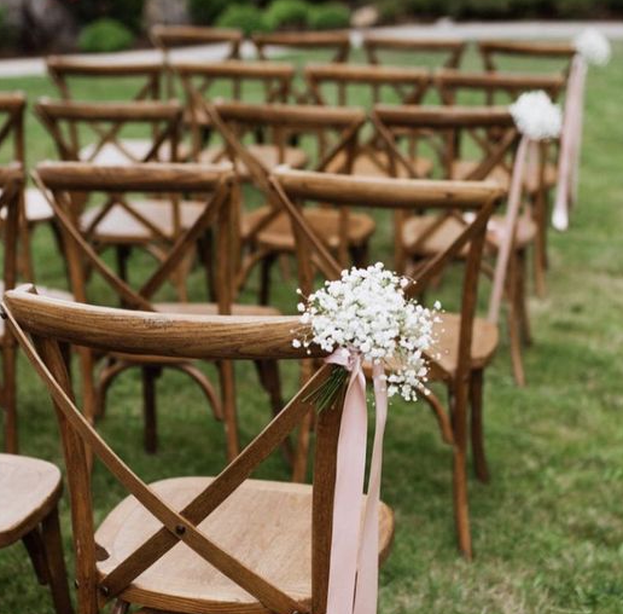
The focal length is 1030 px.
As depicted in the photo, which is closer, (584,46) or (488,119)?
(488,119)

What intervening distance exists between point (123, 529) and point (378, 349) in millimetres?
883

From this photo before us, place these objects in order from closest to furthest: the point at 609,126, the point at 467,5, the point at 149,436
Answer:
the point at 149,436, the point at 609,126, the point at 467,5

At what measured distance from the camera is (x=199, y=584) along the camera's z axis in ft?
6.86

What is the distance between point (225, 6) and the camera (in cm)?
1679

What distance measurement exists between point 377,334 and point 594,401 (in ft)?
9.68

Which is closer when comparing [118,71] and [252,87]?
[118,71]

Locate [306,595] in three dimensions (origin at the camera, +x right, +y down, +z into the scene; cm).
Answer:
(-1, 57, 203)

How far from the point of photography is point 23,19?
1518cm

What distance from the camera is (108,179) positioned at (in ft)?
10.3

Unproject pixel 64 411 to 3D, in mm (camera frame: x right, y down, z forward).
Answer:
(-457, 194, 1913)

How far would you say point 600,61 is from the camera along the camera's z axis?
20.4ft

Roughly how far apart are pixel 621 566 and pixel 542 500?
462 millimetres

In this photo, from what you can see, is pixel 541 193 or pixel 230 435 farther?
pixel 541 193

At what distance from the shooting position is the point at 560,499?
3.66 meters

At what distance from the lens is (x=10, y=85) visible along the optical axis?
1169 cm

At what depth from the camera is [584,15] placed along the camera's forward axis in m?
17.6

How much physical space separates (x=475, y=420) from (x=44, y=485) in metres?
1.71

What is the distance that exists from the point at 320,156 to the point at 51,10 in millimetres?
10615

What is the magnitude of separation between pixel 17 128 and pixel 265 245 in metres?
1.18

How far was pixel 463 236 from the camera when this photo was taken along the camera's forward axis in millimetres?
2852

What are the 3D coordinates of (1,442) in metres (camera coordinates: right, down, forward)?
(-1.21, 0.53, 4.03)

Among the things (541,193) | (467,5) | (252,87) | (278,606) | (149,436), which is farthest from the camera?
(467,5)
